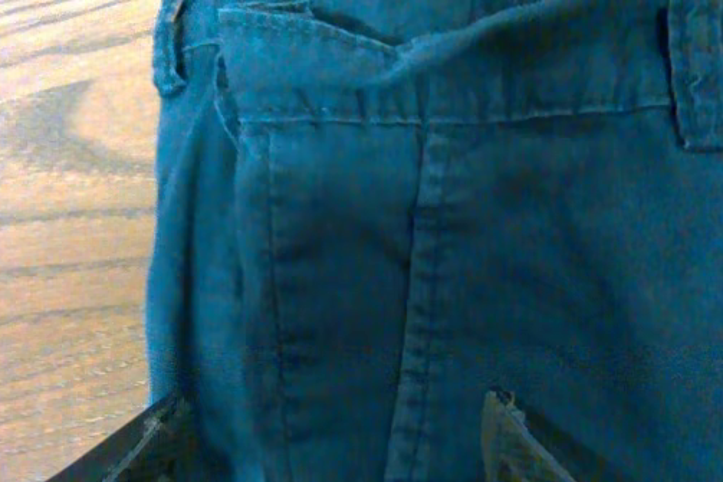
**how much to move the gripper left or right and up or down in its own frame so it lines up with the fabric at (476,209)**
It's 1.3 in to the right and 1.5 in up in the gripper's frame.

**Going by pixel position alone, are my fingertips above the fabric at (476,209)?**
No.

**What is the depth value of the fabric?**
Somewhere near 4.1 in.

